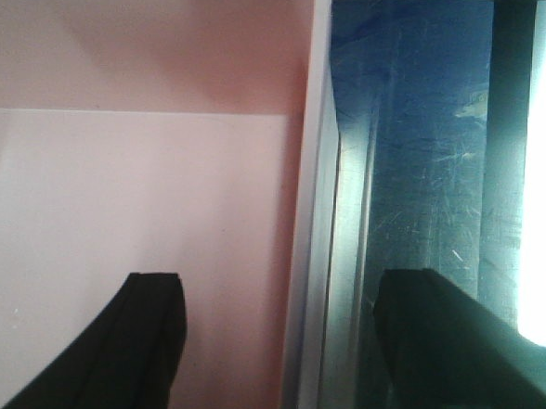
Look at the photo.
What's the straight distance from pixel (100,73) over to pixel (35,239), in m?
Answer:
Somewhere around 0.10 m.
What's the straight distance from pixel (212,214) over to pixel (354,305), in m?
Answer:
Somewhere around 0.08 m.
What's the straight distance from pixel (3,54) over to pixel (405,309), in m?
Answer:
Somewhere around 0.20 m.
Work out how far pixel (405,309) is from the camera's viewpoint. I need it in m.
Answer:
0.09 m.
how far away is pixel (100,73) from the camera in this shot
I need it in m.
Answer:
Roughly 0.21 m from the viewpoint.
